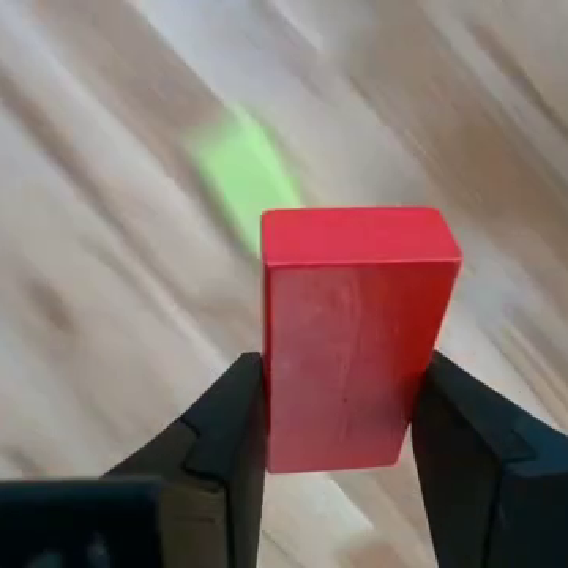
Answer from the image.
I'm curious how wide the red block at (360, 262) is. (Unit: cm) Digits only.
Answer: 2.8
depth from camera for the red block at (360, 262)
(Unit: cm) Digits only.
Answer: 7.5
